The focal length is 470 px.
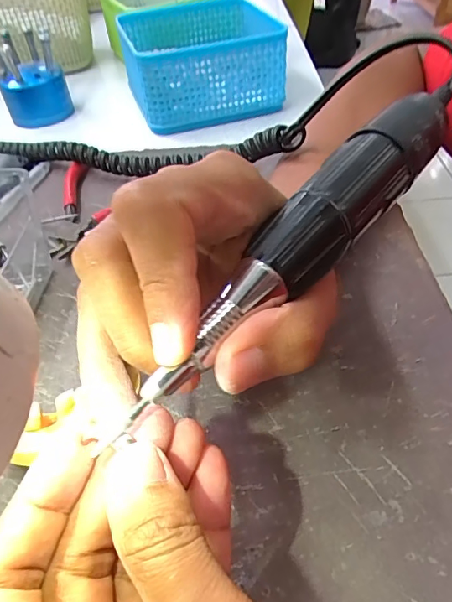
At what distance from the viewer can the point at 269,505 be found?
0.175 metres

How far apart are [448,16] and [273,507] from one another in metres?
2.820

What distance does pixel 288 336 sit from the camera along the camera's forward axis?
0.138 m

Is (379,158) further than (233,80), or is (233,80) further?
(233,80)

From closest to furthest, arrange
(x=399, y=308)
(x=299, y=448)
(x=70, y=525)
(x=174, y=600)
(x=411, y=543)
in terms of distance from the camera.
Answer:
(x=174, y=600), (x=70, y=525), (x=411, y=543), (x=299, y=448), (x=399, y=308)

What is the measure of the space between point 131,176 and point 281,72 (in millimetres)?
163

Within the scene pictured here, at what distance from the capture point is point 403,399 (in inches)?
8.07

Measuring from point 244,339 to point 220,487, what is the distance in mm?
44

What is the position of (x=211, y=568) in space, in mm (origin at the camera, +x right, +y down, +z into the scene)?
(-3, 58, 98)

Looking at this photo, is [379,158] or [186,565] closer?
[186,565]

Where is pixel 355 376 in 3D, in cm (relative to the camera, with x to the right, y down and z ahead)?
(6.0, 3.5, 21.5)

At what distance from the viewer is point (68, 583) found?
0.384 feet

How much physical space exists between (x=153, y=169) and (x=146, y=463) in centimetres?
26.5

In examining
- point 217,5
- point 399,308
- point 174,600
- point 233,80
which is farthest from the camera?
point 217,5

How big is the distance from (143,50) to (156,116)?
11.4 centimetres

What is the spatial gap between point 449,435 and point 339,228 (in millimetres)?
103

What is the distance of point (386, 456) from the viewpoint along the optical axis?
186 millimetres

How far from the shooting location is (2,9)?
475 mm

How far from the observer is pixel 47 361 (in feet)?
0.774

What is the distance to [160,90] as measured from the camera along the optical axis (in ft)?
1.286

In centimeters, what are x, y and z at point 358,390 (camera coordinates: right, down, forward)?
(6.0, 4.1, 21.0)

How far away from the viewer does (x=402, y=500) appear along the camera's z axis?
0.173m

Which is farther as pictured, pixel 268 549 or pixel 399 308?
pixel 399 308
